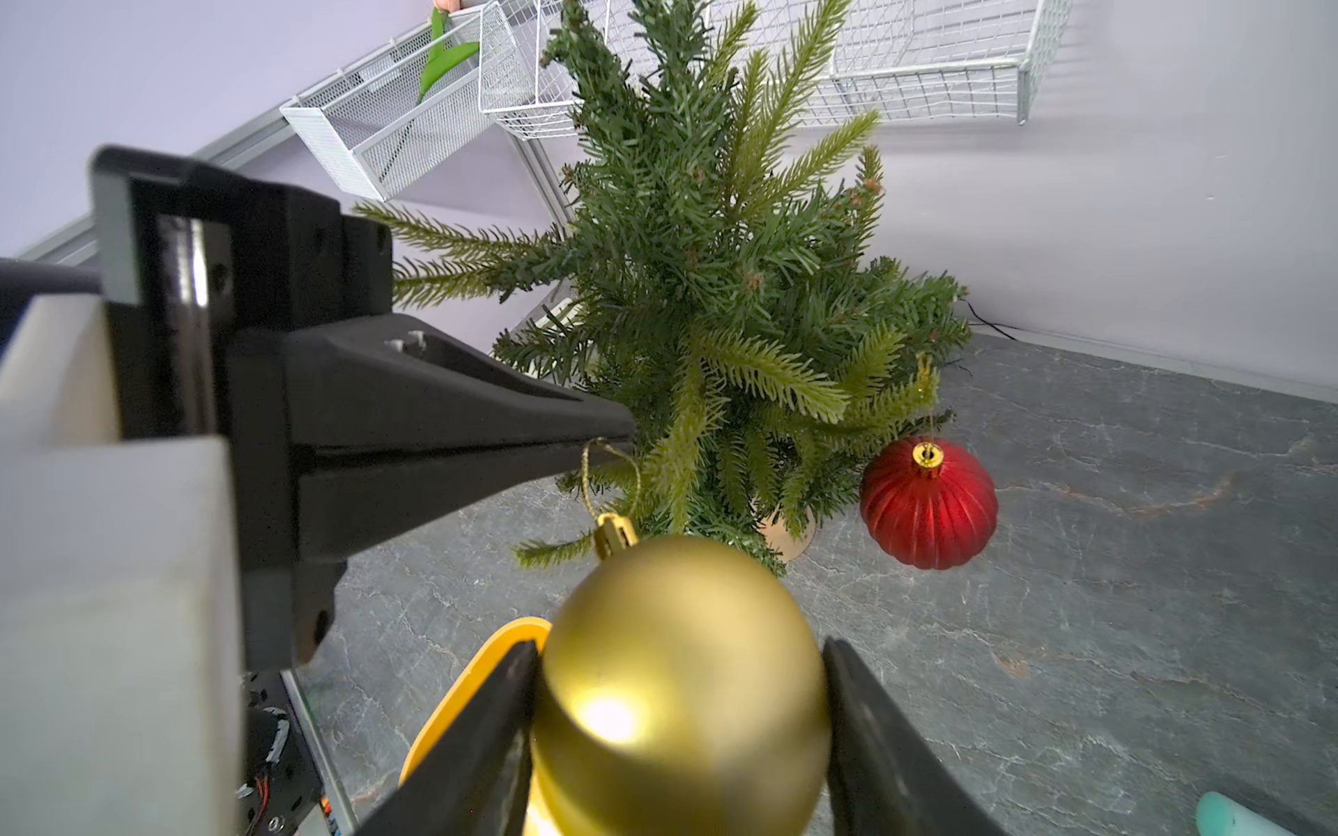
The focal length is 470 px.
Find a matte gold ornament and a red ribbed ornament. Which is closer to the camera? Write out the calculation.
Matte gold ornament: at (681, 673), depth ≈ 7.2 cm
Red ribbed ornament: at (929, 506), depth ≈ 19.7 cm
Compare the depths: 7.2 < 19.7
Closer: matte gold ornament
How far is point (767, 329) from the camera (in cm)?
22.1
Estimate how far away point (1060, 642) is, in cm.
33.6
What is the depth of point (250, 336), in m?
0.082
